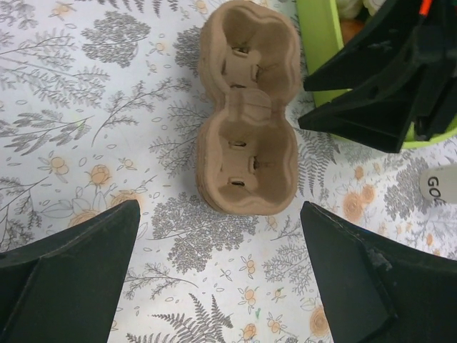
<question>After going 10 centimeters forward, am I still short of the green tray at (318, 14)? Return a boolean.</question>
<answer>true</answer>
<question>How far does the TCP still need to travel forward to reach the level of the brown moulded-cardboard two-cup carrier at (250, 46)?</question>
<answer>The brown moulded-cardboard two-cup carrier at (250, 46): 9.3 inches.</answer>
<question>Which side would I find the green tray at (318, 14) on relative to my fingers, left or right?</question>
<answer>Right, that's it.</answer>
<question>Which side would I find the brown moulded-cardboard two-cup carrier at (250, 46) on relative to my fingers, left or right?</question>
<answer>Right for the brown moulded-cardboard two-cup carrier at (250, 46).</answer>
